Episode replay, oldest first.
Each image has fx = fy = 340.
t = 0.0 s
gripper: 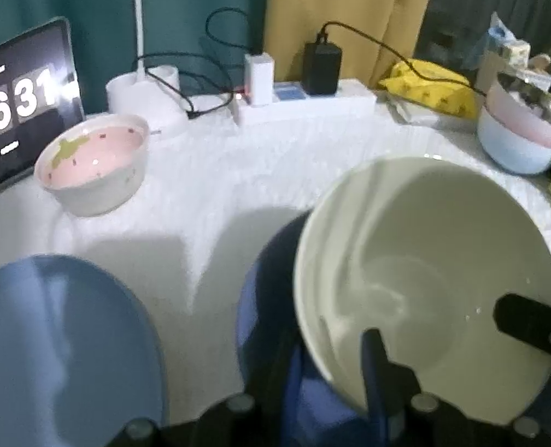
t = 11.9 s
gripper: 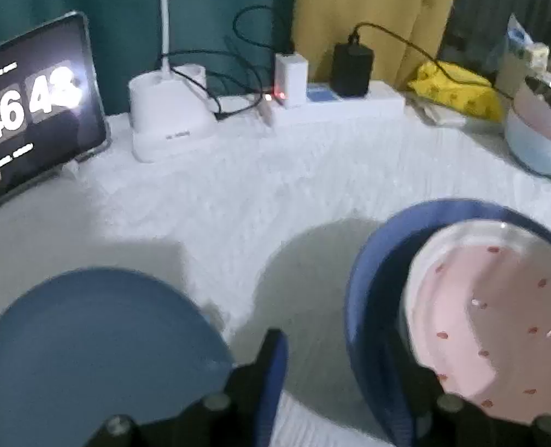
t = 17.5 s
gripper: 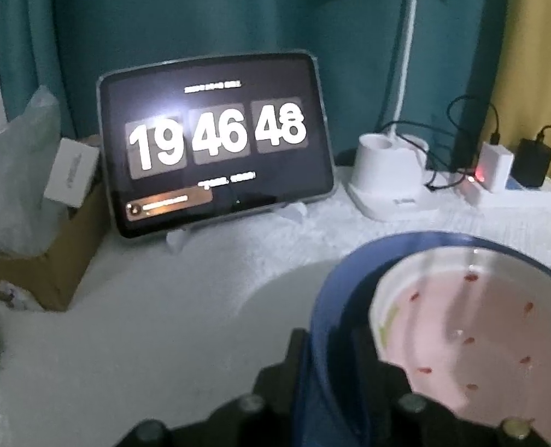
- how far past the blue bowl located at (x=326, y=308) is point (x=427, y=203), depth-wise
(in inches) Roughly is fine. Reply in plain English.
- Point (x=427, y=203) sits 10 inches further back.
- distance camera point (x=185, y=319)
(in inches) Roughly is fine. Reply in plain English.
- About 10 inches.
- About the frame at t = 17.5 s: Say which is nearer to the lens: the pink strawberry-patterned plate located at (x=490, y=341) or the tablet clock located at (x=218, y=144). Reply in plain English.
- I'd say the pink strawberry-patterned plate.
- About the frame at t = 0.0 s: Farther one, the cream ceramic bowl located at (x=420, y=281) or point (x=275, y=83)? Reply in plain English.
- Point (x=275, y=83), I'd say.
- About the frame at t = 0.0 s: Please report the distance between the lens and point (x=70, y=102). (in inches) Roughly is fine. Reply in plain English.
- 13 inches from the camera.
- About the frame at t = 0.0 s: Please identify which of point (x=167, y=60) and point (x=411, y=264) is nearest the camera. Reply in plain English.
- Looks like point (x=411, y=264).
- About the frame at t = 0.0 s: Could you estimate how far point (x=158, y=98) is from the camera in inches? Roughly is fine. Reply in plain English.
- Roughly 14 inches.
